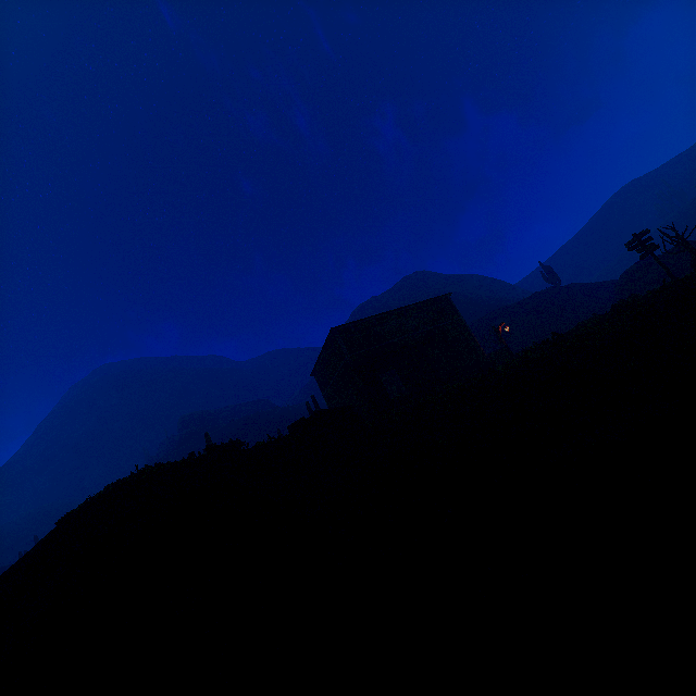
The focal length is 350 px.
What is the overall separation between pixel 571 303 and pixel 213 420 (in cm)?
5533

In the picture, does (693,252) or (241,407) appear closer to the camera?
(693,252)

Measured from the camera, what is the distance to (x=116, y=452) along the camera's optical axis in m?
77.8

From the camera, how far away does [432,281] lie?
73.1 m

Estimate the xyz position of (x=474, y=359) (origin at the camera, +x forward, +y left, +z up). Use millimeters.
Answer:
(24984, -9096, -820)

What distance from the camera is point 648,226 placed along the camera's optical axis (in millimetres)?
76188

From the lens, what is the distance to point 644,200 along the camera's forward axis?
78.6 m

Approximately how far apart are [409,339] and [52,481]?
3492 inches

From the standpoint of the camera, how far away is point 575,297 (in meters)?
39.0

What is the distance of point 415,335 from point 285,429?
3095 cm

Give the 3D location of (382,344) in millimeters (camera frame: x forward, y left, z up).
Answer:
(23531, -2316, 257)

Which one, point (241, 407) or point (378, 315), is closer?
point (378, 315)

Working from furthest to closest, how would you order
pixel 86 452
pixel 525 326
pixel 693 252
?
pixel 86 452
pixel 525 326
pixel 693 252

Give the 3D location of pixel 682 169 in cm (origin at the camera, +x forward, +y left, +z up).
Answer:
(7756, -7453, 3987)

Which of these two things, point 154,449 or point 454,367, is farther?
point 154,449

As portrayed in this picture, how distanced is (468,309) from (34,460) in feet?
324

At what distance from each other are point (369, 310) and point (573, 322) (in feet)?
141

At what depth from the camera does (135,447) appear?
77.1m

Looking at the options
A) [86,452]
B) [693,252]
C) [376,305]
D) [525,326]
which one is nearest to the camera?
[693,252]

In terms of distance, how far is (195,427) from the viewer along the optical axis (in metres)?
55.8

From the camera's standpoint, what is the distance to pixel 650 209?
76.6 meters

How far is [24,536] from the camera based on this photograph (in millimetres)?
52812

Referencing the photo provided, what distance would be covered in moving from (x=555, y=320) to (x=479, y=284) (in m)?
28.5
